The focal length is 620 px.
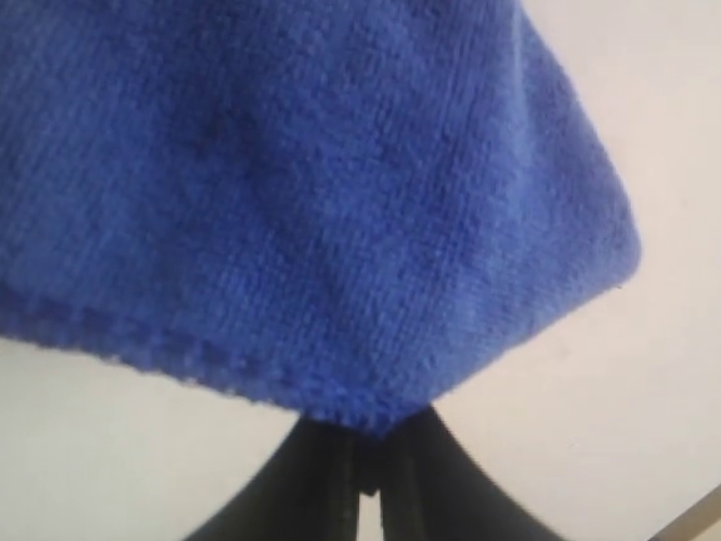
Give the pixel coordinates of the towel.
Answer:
[318,189]

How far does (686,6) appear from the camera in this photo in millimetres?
177

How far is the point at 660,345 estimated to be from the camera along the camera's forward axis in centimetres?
26.7

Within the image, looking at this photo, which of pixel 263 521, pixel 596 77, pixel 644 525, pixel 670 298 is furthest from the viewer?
pixel 644 525

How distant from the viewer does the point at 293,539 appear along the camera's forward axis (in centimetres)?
6.6

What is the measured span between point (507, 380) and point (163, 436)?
139 millimetres

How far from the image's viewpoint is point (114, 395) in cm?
22.3

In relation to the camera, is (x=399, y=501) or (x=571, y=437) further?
(x=571, y=437)

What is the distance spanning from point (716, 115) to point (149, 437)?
9.13 inches

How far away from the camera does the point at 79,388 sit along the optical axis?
21.9cm

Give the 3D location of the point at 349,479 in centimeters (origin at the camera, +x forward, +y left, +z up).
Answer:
(8.4, 0.1, -2.8)

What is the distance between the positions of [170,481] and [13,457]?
0.194 ft

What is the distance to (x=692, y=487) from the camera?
344 mm

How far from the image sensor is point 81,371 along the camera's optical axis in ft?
0.702

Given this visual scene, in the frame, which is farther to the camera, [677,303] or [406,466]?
[677,303]

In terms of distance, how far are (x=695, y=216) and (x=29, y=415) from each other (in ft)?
0.820

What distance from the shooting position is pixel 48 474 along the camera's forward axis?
24.3 centimetres

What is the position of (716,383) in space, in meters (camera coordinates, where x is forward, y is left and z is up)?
(0.291, -0.166, -0.053)
